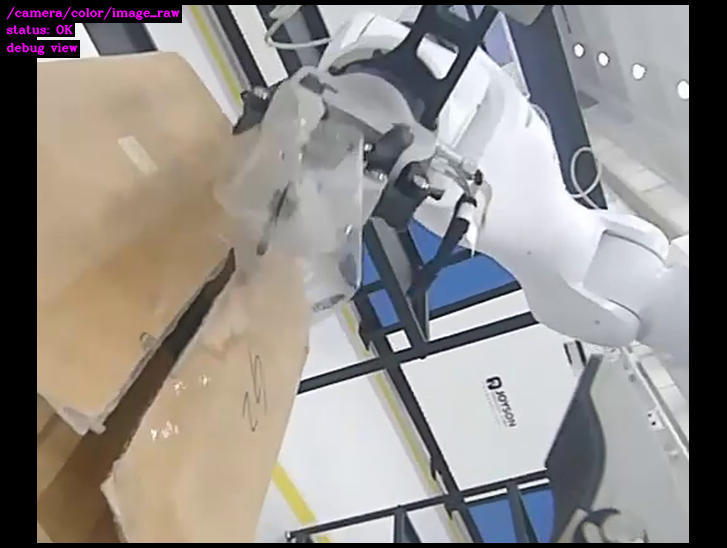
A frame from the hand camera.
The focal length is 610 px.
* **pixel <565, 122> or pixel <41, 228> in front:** Pixel <41, 228>
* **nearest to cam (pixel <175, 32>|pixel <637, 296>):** Pixel <637, 296>
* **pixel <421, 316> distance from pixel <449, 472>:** 267 centimetres
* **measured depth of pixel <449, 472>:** 354 centimetres
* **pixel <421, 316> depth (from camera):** 113 centimetres
